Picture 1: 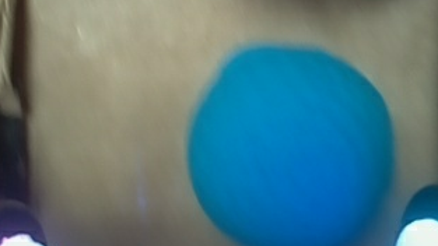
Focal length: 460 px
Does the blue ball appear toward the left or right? right
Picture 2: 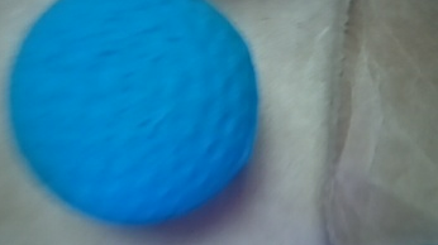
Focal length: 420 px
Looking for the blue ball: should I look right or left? left
